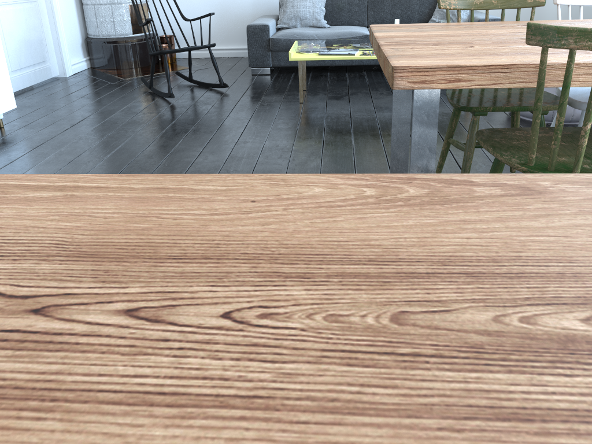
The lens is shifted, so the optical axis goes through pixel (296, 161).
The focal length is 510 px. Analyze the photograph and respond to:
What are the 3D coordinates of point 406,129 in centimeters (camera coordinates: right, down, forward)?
(49, -14, 224)

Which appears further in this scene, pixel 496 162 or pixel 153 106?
pixel 153 106

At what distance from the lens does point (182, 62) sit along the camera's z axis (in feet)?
19.2

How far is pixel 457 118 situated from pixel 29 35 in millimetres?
4115

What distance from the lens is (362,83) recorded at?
176 inches

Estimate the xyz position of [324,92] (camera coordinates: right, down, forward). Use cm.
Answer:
(23, -57, 420)

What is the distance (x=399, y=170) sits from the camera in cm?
231

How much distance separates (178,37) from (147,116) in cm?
267

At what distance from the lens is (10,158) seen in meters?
2.91

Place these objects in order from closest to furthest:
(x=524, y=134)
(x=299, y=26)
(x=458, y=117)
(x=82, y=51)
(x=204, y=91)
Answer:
(x=524, y=134) < (x=458, y=117) < (x=204, y=91) < (x=299, y=26) < (x=82, y=51)

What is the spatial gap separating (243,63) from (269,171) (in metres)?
3.27

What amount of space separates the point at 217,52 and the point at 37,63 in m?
1.98

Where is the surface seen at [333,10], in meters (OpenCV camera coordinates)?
(0.40, -1.60, 5.39)

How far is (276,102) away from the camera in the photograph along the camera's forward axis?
12.9 feet

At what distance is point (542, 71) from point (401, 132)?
3.41 feet

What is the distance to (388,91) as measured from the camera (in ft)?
13.6

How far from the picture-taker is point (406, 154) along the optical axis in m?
2.28

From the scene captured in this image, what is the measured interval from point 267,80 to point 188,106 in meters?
1.05

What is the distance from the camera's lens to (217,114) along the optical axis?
3647mm

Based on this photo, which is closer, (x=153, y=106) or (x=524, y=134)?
(x=524, y=134)

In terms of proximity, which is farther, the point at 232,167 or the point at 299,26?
the point at 299,26

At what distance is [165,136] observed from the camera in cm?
320

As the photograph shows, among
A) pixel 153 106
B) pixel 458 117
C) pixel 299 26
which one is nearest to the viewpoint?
pixel 458 117
